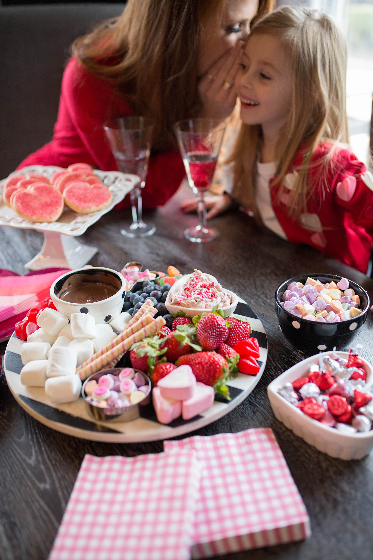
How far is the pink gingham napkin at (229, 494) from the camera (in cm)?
58.6
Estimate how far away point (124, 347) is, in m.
0.77
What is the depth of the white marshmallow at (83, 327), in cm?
80.4
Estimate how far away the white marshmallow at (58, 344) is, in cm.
80.3
